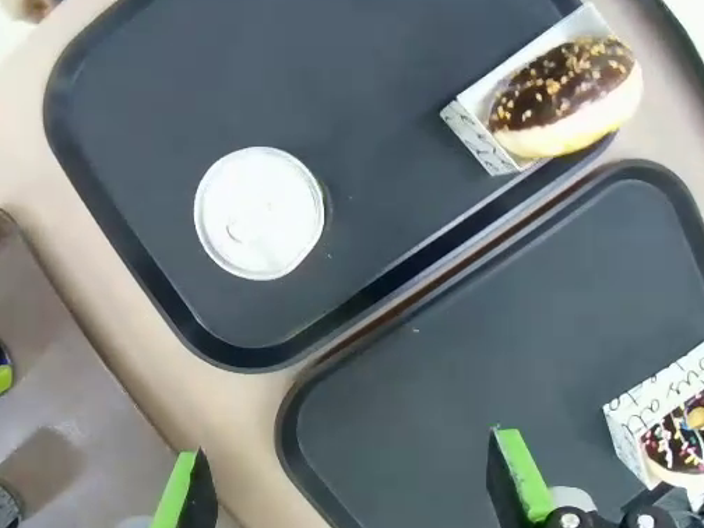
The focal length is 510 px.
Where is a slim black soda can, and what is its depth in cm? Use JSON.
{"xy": [261, 211], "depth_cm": 19.4}
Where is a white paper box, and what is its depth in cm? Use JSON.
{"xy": [567, 92], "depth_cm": 20.6}
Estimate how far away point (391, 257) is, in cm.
31.1
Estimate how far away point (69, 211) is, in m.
0.311
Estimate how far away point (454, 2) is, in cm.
27.5
